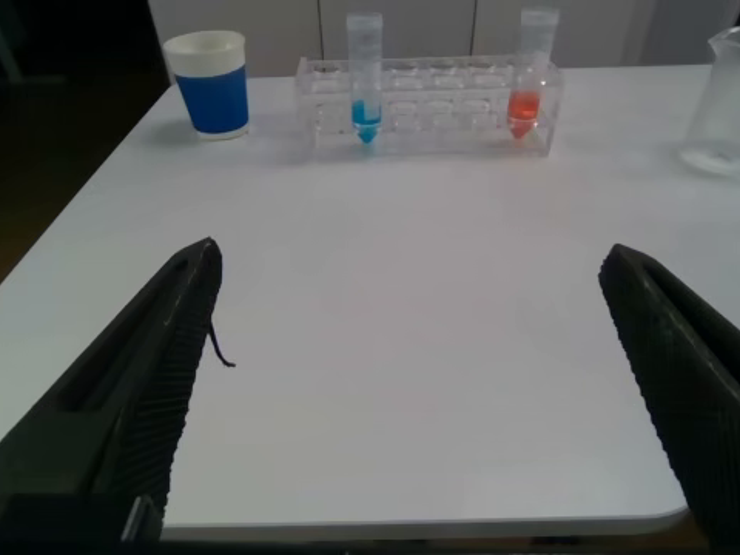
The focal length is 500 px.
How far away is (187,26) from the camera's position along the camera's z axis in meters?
1.16

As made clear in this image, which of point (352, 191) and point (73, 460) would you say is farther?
point (352, 191)

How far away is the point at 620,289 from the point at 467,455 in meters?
0.16

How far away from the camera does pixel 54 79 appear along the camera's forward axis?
2.96 meters

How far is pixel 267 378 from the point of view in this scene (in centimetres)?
28.2

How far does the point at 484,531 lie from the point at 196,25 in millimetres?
1269

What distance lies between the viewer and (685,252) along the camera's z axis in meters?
0.36

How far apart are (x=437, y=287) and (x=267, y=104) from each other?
0.37m

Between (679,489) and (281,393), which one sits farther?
(281,393)

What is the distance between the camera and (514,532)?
22.1cm

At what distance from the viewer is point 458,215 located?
404mm

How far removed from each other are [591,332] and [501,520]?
136 mm

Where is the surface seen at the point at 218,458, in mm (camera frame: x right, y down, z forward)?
(-75, 90, 245)

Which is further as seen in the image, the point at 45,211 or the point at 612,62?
the point at 45,211

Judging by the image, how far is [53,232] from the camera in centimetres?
40.1

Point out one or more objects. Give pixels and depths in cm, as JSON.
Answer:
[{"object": "blue tube", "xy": [366, 85], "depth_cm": 44.6}]

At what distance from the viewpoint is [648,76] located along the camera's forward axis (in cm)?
63.1

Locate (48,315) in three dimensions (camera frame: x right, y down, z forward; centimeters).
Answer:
(-21.4, 2.5, 32.7)
